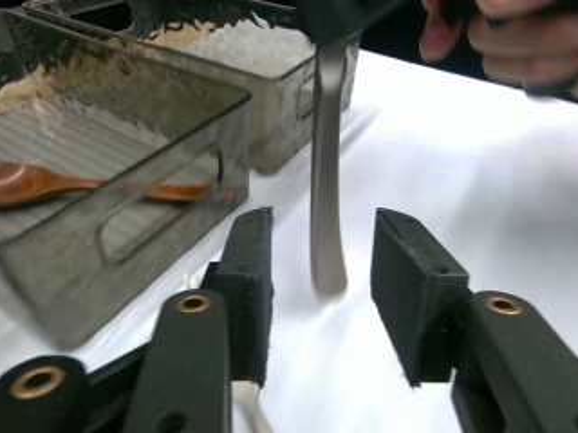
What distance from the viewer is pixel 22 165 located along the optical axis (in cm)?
26.2

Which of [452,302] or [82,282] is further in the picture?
[82,282]

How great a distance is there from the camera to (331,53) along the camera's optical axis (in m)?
0.13

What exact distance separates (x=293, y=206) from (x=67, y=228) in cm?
15.3

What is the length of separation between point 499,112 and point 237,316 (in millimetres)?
414

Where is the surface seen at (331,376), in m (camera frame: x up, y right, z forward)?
(-0.077, 0.020, 0.188)

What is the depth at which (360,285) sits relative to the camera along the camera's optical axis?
22.8cm

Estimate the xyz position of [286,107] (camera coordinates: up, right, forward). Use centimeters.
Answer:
(7.6, -0.2, 27.4)

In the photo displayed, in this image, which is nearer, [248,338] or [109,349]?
[248,338]

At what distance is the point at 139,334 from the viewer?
7.72 inches

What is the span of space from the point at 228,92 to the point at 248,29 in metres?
0.20

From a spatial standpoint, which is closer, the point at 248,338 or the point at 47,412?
the point at 47,412

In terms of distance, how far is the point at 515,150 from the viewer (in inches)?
13.66

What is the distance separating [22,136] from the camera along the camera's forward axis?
1.048 feet

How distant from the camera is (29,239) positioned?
0.14 metres

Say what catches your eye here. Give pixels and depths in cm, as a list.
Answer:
- wooden spoon (4, 183): 24.8 cm

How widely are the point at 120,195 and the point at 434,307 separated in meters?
0.14

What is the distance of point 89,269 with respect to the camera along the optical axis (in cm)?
17.2
